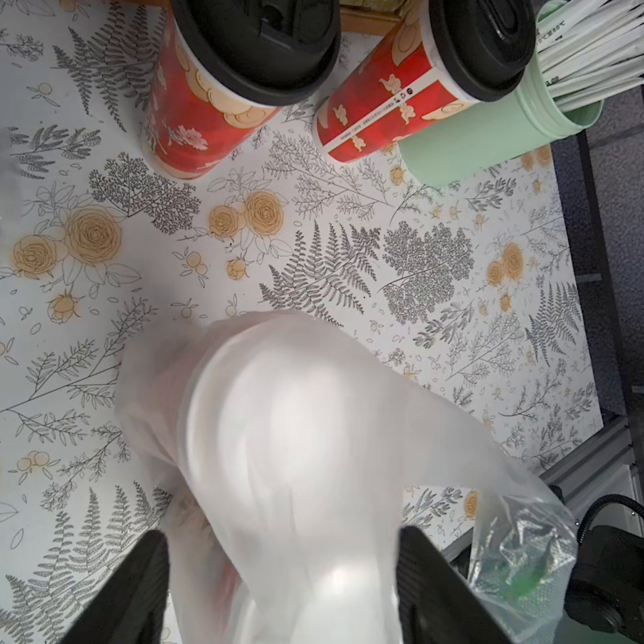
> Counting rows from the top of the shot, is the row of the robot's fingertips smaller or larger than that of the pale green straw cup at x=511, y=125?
Larger
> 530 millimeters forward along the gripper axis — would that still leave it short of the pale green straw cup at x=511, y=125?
No
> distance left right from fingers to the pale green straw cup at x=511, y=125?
Right by 20.9 centimeters
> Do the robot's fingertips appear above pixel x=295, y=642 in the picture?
Yes
